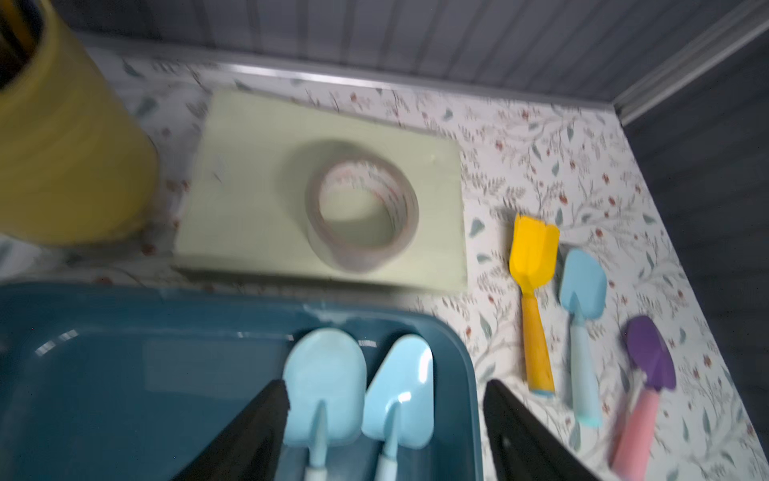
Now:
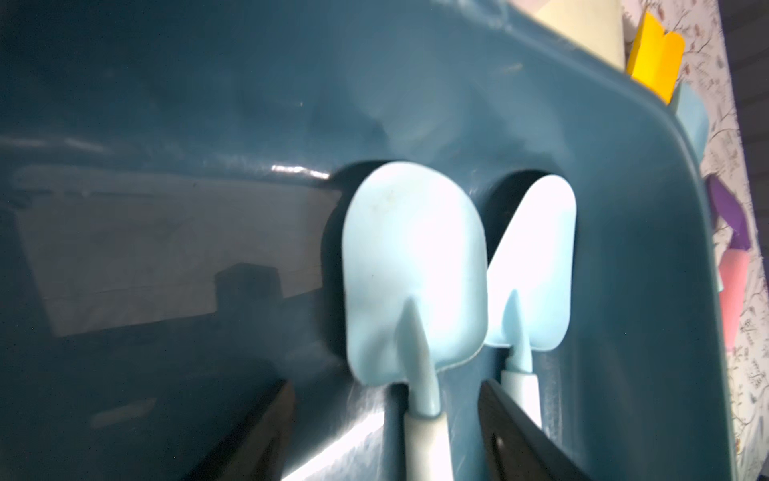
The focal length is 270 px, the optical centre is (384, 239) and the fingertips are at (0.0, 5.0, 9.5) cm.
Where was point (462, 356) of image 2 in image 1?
[345, 439]
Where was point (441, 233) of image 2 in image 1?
[342, 366]
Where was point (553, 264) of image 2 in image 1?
[419, 390]
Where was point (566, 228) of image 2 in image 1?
[425, 368]
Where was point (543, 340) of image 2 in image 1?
[411, 440]
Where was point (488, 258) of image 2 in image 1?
[367, 384]
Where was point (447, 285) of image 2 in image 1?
[343, 396]
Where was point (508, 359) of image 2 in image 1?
[383, 448]
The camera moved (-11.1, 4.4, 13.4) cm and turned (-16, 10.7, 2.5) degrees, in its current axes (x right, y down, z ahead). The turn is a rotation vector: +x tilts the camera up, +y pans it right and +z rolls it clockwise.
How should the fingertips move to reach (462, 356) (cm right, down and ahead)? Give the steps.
In image 1: (345, 439)
Lens distortion: small
Without the rotation = (345, 439) rotated by (16, -10.7, -2.5) degrees = (308, 347)
Disparity in x = 308 - 462 = -154 px
Pixels from centre = 308 - 384 = -76 px
Depth = (focal length · move right - pixels from centre · move ahead) / disparity = (270 · (-11.1) - (-76) · 13.4) / (-154) = (-2997 - (-1018.4)) / (-154) = -1978.6 / (-154) = 12.8 cm
Right of the camera ≈ 3.8 cm
Down from the camera ≈ 5.3 cm
Offset = (right, down, depth) - fingertips = (3.8, 5.3, 12.8) - (0.0, 5.0, 9.5) = (3.8, 0.3, 3.3) cm
Would closing now pinch that exact spot? no
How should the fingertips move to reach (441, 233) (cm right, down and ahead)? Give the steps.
In image 1: (342, 366)
Lens distortion: small
Without the rotation = (342, 366) rotated by (16, -10.7, -2.5) degrees = (298, 289)
Disparity in x = 298 - 441 = -143 px
Pixels from centre = 298 - 384 = -86 px
Depth = (focal length · move right - pixels from centre · move ahead) / disparity = (270 · (-11.1) - (-86) · 13.4) / (-143) = (-2997 - (-1152.4)) / (-143) = -1844.6 / (-143) = 12.9 cm
Right of the camera = (x - centre x) · depth / focal length = (441 - 384) · 12.9 / 270 = 2.7 cm
Down from the camera = (y - centre y) · depth / focal length = (233 - 239) · 12.9 / 270 = -0.3 cm
Offset = (right, down, depth) - fingertips = (2.7, -0.3, 12.9) - (0.0, 5.0, 9.5) = (2.7, -5.3, 3.4) cm
Would closing now pinch that exact spot? no
